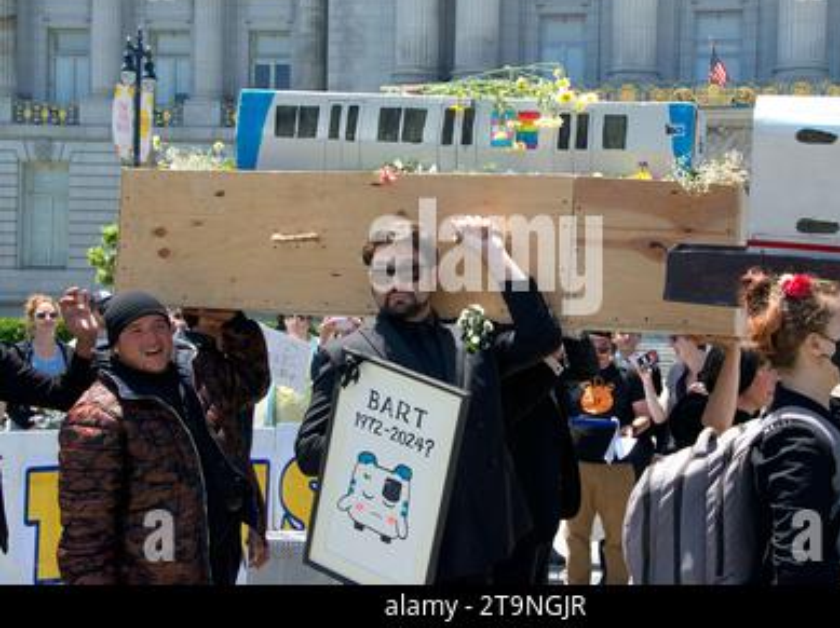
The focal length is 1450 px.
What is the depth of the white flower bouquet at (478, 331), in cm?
503.9
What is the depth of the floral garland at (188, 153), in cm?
585.5
